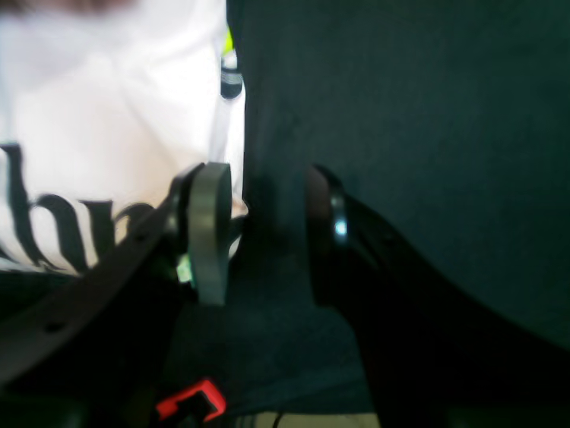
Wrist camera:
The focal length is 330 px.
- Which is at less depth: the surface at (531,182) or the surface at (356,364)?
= surface at (531,182)
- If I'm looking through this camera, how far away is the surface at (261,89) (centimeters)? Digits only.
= 17.5
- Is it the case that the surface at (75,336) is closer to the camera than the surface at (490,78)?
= yes
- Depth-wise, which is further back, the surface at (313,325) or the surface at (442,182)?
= surface at (313,325)
